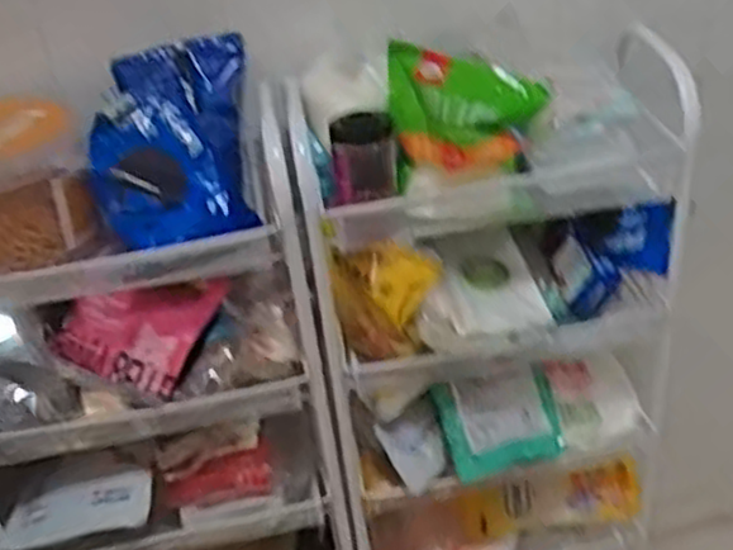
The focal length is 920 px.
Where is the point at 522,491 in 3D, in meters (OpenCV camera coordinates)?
(0.229, 0.317, 1.342)

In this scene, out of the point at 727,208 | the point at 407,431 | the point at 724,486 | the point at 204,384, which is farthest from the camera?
the point at 724,486

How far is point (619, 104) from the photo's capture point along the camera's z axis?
0.939 metres

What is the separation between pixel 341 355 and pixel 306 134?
0.846ft

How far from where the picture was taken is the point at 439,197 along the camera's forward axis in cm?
93.7

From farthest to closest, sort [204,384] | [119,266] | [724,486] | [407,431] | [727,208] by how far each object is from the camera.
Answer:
[724,486] > [727,208] > [407,431] > [204,384] > [119,266]

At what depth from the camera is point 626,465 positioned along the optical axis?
1.283 metres

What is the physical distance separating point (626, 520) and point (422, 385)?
43.7 centimetres

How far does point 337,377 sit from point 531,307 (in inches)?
9.31

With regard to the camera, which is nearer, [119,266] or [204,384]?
[119,266]

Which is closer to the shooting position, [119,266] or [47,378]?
[119,266]

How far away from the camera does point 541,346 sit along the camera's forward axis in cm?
103.5

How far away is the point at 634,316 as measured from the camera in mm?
1051

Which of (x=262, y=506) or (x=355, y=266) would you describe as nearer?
(x=355, y=266)

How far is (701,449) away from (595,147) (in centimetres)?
74.8

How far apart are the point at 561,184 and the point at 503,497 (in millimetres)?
580

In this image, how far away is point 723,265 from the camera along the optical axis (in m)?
1.376

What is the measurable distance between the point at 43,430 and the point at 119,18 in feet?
1.684

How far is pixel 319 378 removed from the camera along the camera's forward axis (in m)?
1.056

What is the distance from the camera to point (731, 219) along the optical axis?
52.90 inches

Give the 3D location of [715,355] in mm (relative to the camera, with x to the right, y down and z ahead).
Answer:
(549, 126, 1432)

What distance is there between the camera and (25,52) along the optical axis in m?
1.140

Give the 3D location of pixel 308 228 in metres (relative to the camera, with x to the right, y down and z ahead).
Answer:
(-0.064, -0.051, 1.006)
